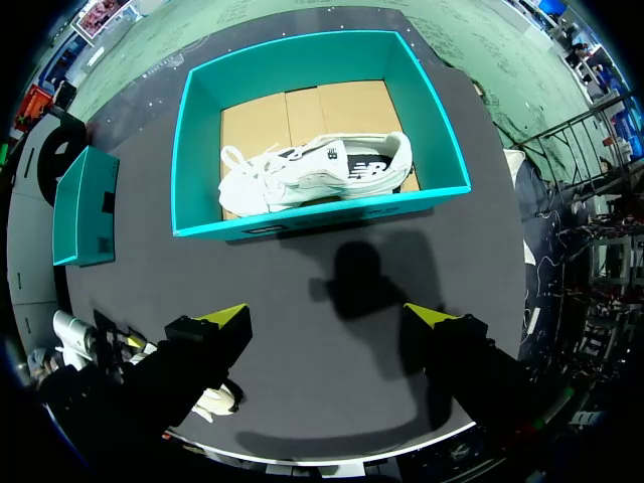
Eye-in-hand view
From where this photo was taken, how far away is pixel 318,398? 32.5 centimetres.
how far between pixel 463,151 and pixel 165,172 About 64.9 centimetres, straight-line.
Estimate how far pixel 238,121 lies from pixel 328,172 in the physical scene. Around 27.1 centimetres, point to point.
